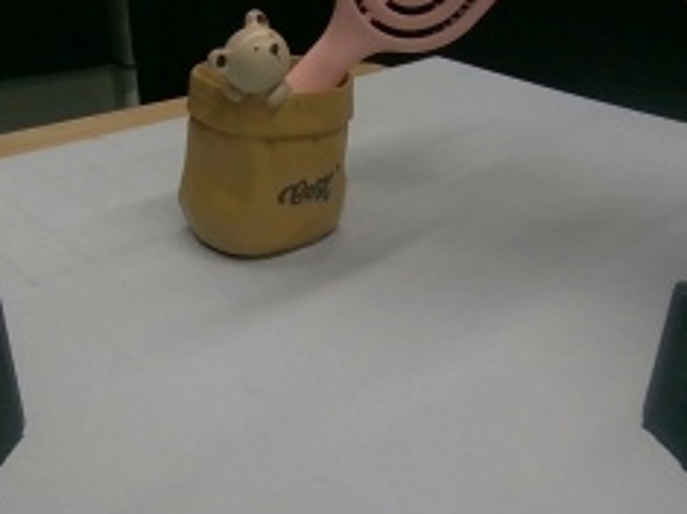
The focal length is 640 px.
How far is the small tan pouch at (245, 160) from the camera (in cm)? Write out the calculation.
True span ≈ 7.5 cm
Edge pixels: (185, 155), (343, 170)
Span in the image = √((343 - 185)² + (170 - 155)²) = 159 px
Distance from the camera = focal length · true span / span in the image = 640 · 7.5 / 159 = 30.2 cm
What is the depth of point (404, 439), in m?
0.217
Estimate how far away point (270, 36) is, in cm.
25.4
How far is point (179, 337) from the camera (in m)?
0.256
